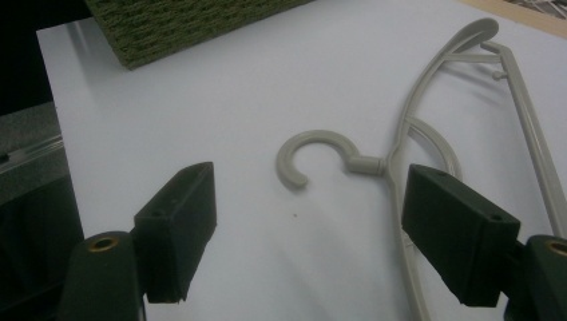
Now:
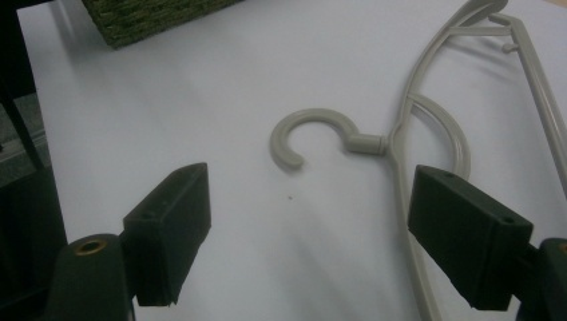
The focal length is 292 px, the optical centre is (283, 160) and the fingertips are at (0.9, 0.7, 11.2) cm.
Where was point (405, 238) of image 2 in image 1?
[402, 255]
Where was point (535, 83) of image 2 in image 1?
[522, 108]
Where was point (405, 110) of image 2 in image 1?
[403, 132]
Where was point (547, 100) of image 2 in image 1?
[532, 124]
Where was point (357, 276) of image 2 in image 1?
[356, 288]
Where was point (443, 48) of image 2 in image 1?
[438, 73]
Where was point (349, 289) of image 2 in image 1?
[349, 300]
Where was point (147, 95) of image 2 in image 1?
[160, 114]
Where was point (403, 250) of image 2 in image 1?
[399, 266]
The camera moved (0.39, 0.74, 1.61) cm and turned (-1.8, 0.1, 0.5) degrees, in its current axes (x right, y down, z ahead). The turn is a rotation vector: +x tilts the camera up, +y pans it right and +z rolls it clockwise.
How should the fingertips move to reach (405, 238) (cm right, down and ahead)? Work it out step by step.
Match in image 1: (402, 255)
Lens distortion: small
Without the rotation = (402, 255) rotated by (1.8, -0.1, -0.5) degrees = (401, 244)
Parallax in y = 244 − 238 = 6 px, too small to triangulate
Depth ≈ 16.8 cm
Right of the camera = (x − centre x) × depth / focal length = (405 − 283) × 16.8 / 292 = 7.0 cm
Down from the camera = (y − centre y) × depth / focal length = (238 − 160) × 16.8 / 292 = 4.5 cm
From the fingertips = (right, down, depth) − fingertips = (7.0, 4.5, 16.8) − (0.9, 0.7, 11.2) = (6.1, 3.8, 5.6) cm
Would closing now pinch that exact spot? no
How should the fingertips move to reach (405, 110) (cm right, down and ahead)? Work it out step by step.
Match in image 1: (403, 132)
Lens distortion: small
Without the rotation = (403, 132) rotated by (1.8, -0.1, -0.5) degrees = (403, 122)
Parallax in y = 122 − 110 = 12 px
Pixels from centre = 122 − 160 = -38 px
Depth = (focal length × move down − pixels from centre × move ahead) / parallax = (292 × 0.74 − (-38) × 1.61) / 12 = (216.08 − (-61.18)) / 12 = 277.26 / 12 = 23.1 cm
Right of the camera ≈ 9.8 cm
Down from the camera ≈ -4.0 cm
From the fingertips = (right, down, depth) − fingertips = (9.8, -4.0, 23.1) − (0.9, 0.7, 11.2) = (8.9, -4.7, 11.9) cm
Would closing now pinch that exact spot? no
